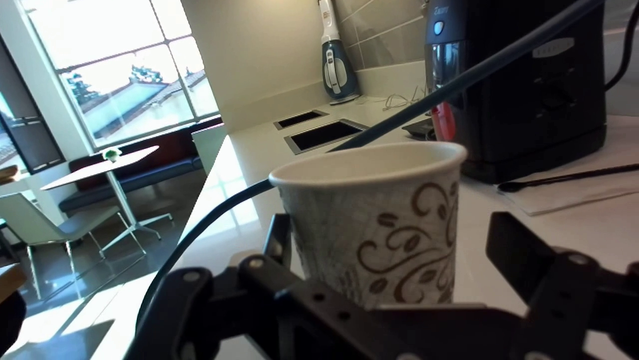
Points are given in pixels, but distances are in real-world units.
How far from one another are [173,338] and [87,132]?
462.9 centimetres

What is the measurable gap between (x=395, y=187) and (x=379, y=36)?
1.10 m

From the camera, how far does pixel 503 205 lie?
12.88 inches

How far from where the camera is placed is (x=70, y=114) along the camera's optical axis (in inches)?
144.81

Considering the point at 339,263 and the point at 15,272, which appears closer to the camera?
the point at 339,263

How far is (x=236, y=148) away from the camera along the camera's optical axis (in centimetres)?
107.1

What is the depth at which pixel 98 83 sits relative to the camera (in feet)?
12.65

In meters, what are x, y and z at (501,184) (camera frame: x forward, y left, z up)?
(0.363, -0.178, -0.002)

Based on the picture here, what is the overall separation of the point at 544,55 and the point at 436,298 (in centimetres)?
29.2

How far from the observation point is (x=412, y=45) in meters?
0.96

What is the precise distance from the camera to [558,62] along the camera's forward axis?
0.34m

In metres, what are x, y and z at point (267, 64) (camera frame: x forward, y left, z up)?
(1.442, 0.215, 0.464)

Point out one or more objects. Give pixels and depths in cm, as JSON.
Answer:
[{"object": "black electric appliance", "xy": [544, 100], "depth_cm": 34.5}, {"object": "desk", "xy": [224, 240], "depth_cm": 44.1}]

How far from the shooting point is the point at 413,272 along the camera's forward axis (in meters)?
0.14

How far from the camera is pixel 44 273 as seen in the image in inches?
106.68

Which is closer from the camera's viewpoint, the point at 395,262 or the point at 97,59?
the point at 395,262

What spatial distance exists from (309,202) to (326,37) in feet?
4.46

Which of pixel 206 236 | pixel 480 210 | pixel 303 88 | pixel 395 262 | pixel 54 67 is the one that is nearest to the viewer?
pixel 395 262
